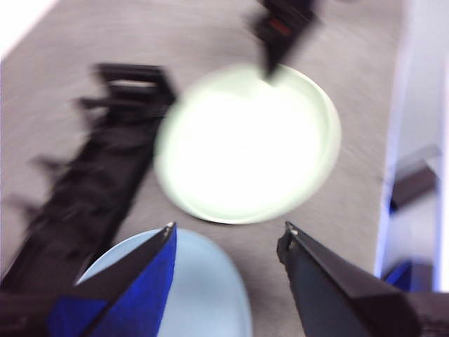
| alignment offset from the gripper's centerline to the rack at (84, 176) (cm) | left by 19, then down by 9 |
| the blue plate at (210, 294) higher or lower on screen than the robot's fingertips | lower |
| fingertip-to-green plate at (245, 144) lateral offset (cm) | right by 2 |
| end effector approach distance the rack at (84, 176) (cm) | 28 |
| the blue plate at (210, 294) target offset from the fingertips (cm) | left by 2, then down by 17, then forward by 15 |
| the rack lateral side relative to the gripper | left |
